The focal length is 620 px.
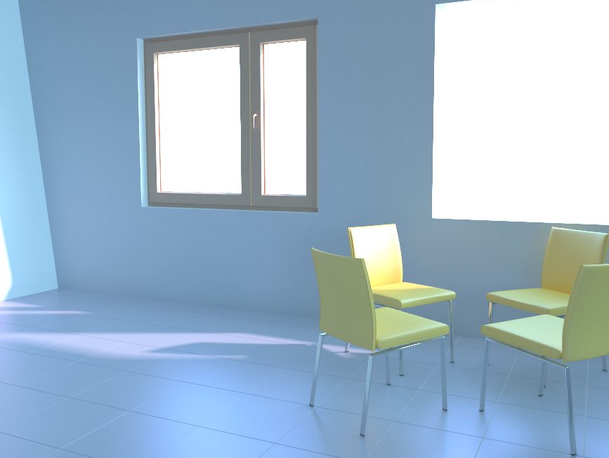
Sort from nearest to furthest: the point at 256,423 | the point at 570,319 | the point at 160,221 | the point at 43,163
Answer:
1. the point at 570,319
2. the point at 256,423
3. the point at 160,221
4. the point at 43,163

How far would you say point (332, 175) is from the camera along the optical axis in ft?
13.3

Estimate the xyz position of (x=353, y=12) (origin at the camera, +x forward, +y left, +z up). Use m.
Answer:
(3.88, -0.31, 1.35)

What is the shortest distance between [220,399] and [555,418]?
143cm

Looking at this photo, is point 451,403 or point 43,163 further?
point 43,163

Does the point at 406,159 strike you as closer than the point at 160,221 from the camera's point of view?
Yes

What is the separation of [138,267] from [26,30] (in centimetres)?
220

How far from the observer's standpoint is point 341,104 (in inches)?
156

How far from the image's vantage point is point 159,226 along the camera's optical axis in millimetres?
4693

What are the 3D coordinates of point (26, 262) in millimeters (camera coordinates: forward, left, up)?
(4942, 2224, -269)

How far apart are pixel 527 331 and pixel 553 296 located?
76 cm

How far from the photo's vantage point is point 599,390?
2.94 meters

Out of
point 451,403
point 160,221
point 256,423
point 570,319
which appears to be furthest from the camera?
point 160,221

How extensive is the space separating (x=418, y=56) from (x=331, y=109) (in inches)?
24.9

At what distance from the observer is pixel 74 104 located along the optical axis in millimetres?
4929

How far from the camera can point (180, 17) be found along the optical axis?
442 cm

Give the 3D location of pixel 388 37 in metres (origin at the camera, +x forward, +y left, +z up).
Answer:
(3.80, -0.51, 1.17)

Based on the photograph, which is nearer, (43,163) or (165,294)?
(165,294)

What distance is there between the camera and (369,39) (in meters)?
3.85

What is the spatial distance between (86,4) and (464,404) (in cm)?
401

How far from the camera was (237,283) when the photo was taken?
4.45 metres

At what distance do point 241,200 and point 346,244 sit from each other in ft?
2.82

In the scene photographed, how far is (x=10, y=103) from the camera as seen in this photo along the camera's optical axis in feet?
16.2
